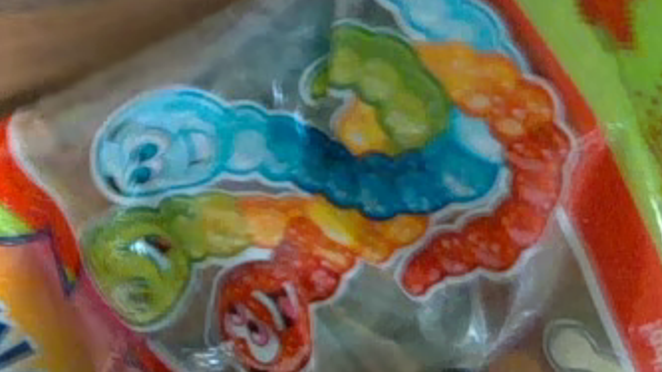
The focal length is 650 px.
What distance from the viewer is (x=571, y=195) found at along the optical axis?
0.096 m

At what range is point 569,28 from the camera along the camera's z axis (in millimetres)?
98

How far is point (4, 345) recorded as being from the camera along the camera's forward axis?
9.0cm

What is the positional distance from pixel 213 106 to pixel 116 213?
0.020 meters

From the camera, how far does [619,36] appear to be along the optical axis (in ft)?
0.338

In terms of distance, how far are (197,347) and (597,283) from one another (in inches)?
2.31

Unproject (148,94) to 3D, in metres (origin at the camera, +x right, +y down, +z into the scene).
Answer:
(-0.027, -0.013, 0.092)

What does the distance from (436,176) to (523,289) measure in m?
0.021

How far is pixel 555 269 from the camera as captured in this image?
96 millimetres

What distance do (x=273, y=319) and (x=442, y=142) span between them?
3.5cm

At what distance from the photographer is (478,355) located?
0.095 metres

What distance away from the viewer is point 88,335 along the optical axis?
0.296ft

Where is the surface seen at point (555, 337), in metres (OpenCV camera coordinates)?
(0.033, 0.022, 0.096)

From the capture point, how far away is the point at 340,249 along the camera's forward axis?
0.090 meters

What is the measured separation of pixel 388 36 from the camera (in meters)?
0.094

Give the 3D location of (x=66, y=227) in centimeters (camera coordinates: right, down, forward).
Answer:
(-3.7, 0.6, 8.9)

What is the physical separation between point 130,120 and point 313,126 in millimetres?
26
